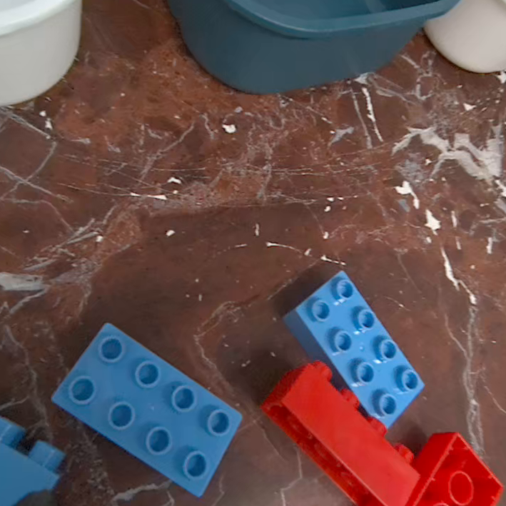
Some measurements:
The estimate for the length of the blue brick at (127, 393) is 6.3 cm.
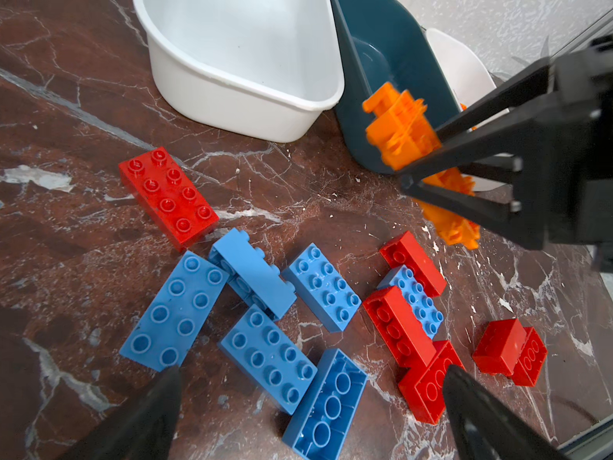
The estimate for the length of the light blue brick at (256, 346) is 6.3 cm.
